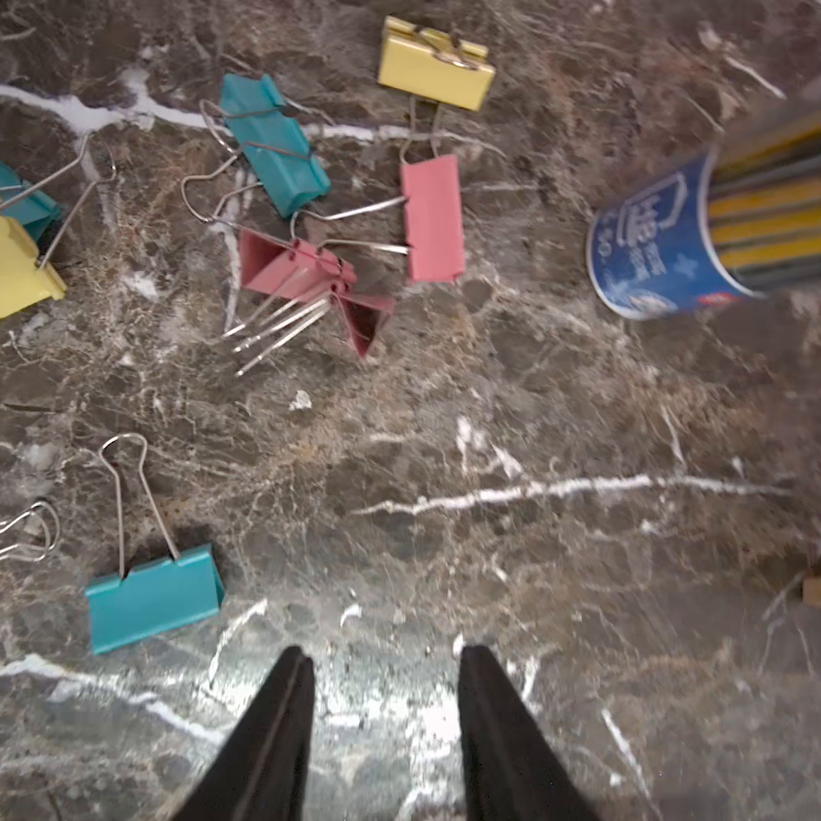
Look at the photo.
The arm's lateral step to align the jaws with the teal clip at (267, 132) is 2 inches left.
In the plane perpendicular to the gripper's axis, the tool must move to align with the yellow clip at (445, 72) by 1 inch right and 5 inches up.
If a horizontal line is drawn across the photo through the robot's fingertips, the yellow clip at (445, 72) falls above it.
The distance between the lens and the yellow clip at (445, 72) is 8 inches.
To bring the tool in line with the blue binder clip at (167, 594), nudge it left.
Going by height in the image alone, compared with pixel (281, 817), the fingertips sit higher.
